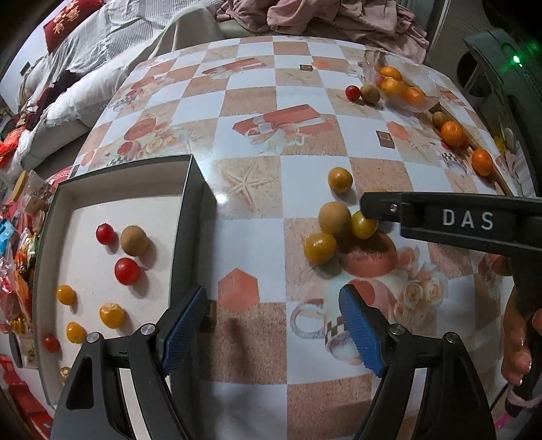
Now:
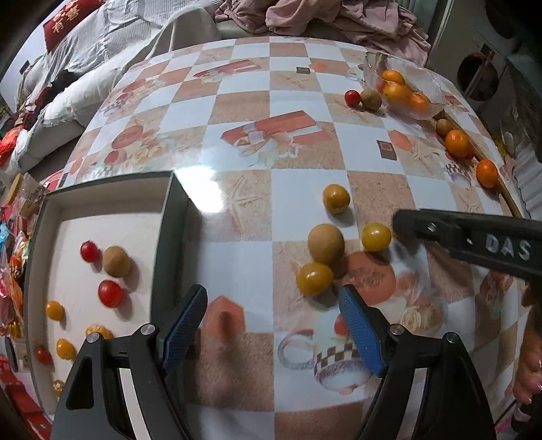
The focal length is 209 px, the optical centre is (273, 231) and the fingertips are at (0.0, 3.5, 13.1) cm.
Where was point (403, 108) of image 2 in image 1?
[400, 101]
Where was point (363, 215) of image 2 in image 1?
[365, 195]
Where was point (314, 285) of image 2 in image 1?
[322, 255]
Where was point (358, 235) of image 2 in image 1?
[361, 212]
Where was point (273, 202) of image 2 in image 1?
[283, 184]
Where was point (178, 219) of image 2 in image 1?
[195, 200]
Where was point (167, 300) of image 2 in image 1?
[185, 274]
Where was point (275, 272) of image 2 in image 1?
[286, 246]
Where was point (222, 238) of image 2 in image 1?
[236, 216]
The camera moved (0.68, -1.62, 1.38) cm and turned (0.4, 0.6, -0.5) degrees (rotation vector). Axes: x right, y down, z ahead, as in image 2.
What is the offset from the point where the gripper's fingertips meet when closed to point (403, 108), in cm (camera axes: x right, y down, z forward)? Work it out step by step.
In image 1: (400, 101)
Lens distortion: too large to triangulate
Estimated depth ~ 18.7 cm
Right of the camera ~ 16.0 cm
Down from the camera ~ -15.1 cm
From the fingertips = (right, down, depth) - fingertips = (16.0, -15.1, 18.7) - (0.0, 3.5, 13.1) = (16.0, -18.6, 5.6) cm
Between the fingers? no
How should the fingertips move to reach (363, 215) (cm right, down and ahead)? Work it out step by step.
In image 1: (365, 195)
Lens distortion: too large to triangulate
Estimated depth ~ 15.6 cm
Right of the camera ~ 7.2 cm
Down from the camera ~ -1.3 cm
From the fingertips = (right, down, depth) - fingertips = (7.2, -1.3, 15.6) - (0.0, 3.5, 13.1) = (7.2, -4.8, 2.5) cm
Between the fingers? no
